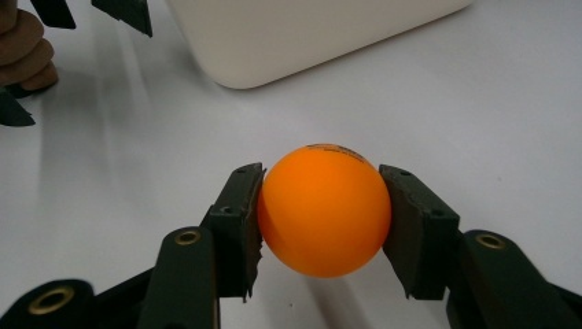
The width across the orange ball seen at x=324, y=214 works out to 3.2 cm.
